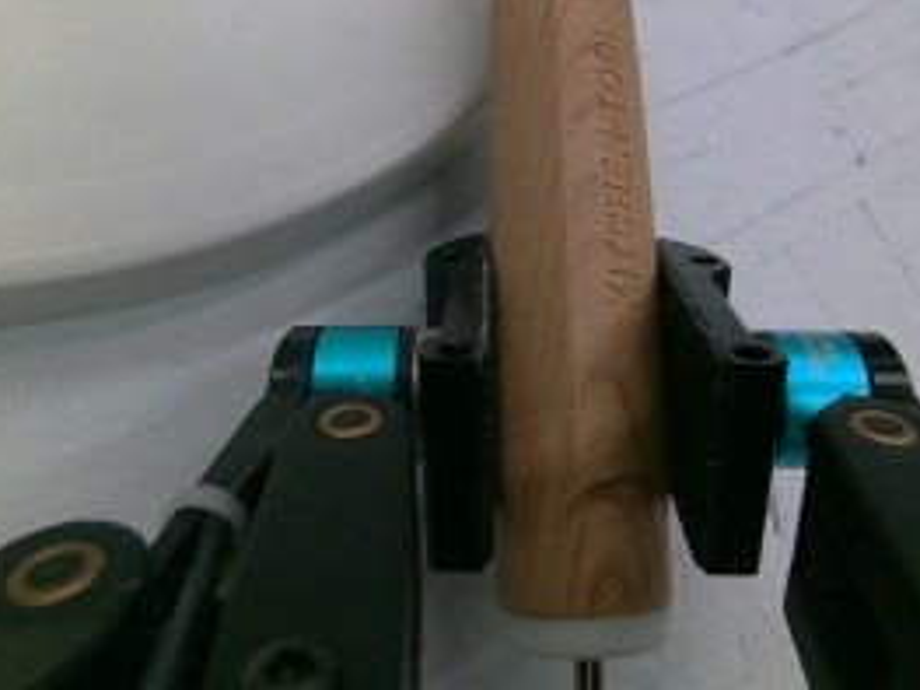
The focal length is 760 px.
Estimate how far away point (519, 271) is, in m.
0.085
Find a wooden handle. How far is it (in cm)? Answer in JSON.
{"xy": [582, 492], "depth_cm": 7.7}
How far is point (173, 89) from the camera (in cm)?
10.2
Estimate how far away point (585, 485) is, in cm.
7.7
